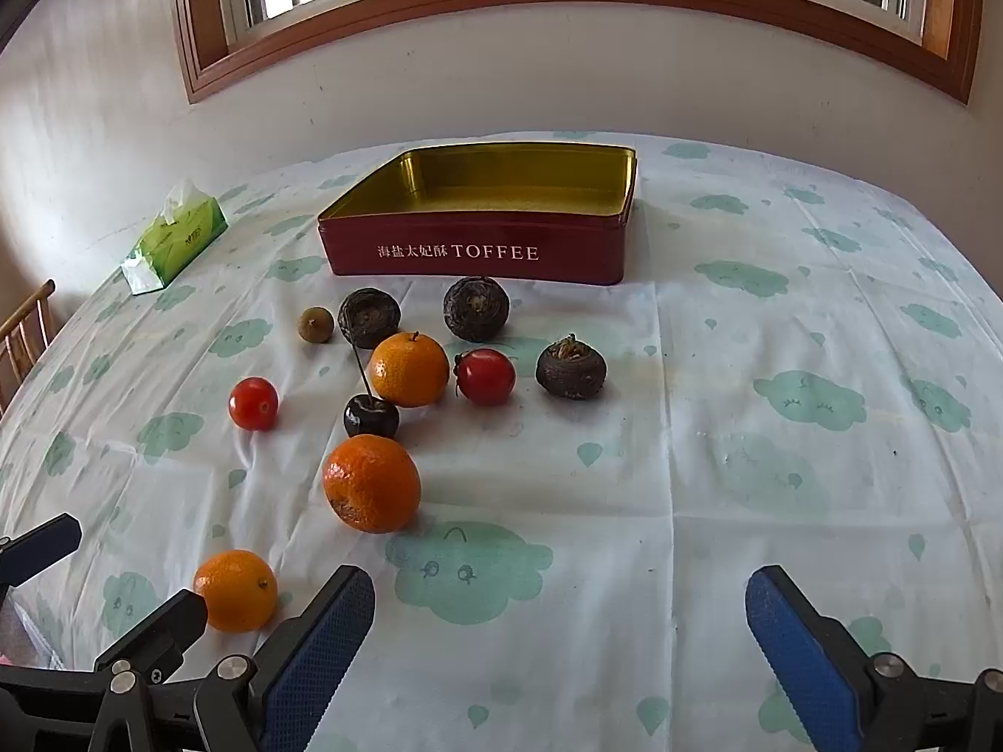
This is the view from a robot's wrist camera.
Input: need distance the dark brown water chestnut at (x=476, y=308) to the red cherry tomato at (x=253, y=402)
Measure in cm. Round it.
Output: 14
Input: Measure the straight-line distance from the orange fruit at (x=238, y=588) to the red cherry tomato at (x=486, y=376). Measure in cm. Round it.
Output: 15
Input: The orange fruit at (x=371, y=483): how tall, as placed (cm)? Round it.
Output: 4
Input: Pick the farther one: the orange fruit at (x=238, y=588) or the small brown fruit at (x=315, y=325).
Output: small brown fruit
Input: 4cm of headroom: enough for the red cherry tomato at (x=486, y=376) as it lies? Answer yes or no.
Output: Yes
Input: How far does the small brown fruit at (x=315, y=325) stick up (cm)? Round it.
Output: 2
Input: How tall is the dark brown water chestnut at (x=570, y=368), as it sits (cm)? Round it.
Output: 2
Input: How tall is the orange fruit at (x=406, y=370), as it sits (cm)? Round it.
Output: 3
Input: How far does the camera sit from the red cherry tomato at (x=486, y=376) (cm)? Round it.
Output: 21
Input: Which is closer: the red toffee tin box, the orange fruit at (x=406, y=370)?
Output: orange fruit
